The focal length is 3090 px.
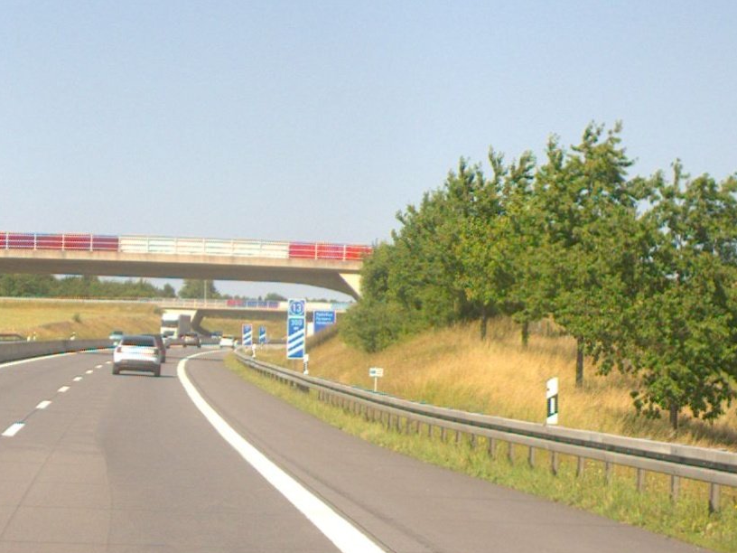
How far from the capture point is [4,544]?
72.1ft

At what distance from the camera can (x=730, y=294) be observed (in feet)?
249

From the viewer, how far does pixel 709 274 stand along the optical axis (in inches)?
3011

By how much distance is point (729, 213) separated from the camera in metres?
76.7

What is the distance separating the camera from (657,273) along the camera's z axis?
77.2 metres

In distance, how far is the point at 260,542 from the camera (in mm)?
23040

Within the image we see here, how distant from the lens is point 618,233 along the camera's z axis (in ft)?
255

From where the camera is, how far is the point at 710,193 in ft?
250

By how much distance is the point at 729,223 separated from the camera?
77.3 meters
